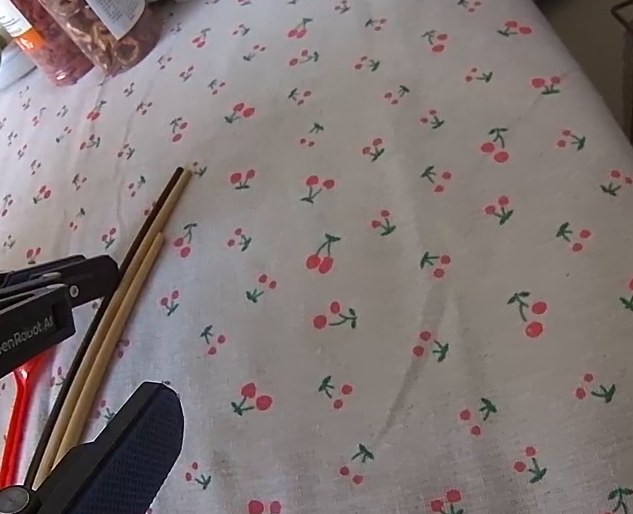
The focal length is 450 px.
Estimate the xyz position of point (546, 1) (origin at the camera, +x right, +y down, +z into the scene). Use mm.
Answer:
(308, -356, 634)

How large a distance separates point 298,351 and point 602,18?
2.114 feet

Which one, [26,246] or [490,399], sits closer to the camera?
[490,399]

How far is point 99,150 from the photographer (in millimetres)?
319

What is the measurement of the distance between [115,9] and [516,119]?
266 mm

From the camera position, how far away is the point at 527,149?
209 millimetres

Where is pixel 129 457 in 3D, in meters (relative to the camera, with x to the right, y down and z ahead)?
(-0.036, 0.037, 0.091)

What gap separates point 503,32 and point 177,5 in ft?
0.822

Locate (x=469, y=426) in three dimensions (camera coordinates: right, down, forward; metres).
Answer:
(0.050, 0.058, 0.169)

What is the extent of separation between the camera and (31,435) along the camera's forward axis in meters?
0.241

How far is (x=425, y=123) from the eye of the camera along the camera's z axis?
0.235 metres

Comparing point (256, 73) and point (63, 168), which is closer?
point (256, 73)

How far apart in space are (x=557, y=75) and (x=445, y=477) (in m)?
0.181

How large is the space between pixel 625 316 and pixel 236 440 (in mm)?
151

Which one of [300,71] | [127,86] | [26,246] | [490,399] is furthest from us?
[127,86]

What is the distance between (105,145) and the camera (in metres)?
0.319

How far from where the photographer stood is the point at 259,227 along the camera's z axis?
0.800 ft

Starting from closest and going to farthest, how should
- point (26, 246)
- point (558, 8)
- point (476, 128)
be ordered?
1. point (476, 128)
2. point (26, 246)
3. point (558, 8)

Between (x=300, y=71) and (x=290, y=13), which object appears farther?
(x=290, y=13)

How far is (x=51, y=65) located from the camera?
0.358 meters

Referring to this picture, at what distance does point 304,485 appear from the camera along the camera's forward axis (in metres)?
0.183

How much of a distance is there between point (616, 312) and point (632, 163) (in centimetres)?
6.8

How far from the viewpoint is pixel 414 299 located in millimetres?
199
